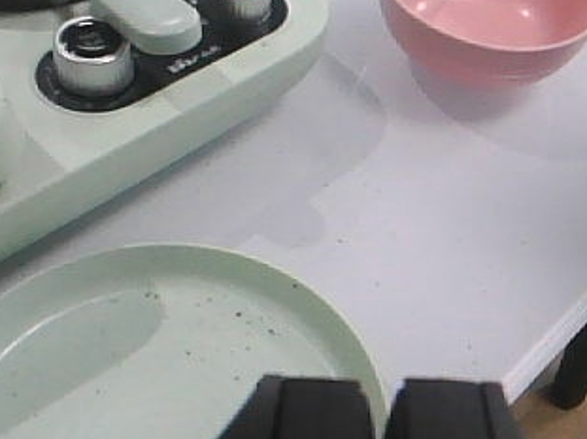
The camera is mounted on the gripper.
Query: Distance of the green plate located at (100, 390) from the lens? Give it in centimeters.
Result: 40.0
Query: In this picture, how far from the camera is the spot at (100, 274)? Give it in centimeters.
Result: 42.8
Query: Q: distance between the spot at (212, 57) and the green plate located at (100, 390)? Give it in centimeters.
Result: 16.6
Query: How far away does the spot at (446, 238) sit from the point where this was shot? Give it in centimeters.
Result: 47.5
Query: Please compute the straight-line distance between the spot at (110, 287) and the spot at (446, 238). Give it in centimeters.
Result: 16.9
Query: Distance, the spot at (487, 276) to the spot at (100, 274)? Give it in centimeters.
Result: 18.7
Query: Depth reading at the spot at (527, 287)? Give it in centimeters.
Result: 45.9
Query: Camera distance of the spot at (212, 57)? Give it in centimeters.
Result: 45.7
